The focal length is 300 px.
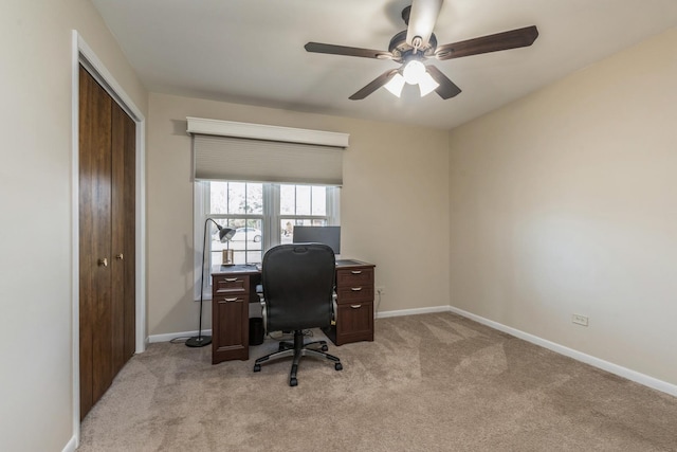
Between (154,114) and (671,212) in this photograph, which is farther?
(154,114)

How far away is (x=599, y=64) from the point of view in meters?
2.52

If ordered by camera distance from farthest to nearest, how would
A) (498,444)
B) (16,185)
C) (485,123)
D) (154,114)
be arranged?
(485,123) > (154,114) > (498,444) > (16,185)

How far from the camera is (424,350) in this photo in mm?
2867

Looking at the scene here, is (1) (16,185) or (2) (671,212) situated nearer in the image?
(1) (16,185)

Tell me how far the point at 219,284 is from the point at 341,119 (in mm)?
2443

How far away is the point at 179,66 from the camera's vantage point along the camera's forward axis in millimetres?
2594

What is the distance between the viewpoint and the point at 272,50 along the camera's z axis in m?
2.38

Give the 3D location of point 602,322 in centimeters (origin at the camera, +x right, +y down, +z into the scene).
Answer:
(224, 82, 252)

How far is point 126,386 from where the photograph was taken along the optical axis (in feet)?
7.26

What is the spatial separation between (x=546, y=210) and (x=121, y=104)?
398cm

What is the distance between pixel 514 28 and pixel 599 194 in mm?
1570

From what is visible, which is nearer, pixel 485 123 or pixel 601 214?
pixel 601 214

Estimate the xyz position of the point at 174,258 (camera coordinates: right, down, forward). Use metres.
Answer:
(-1.74, 0.35, 3.15)

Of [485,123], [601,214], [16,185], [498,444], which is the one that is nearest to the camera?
[16,185]

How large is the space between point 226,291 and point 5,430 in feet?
5.09

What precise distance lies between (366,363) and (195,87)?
3.11 meters

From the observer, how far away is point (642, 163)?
90.2 inches

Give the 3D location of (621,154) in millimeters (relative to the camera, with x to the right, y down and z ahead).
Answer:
(2297, -584, 2414)

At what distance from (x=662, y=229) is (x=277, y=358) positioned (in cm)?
315

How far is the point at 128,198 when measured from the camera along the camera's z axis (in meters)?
2.59

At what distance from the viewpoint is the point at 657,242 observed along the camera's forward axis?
221 cm

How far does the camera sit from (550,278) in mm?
2943
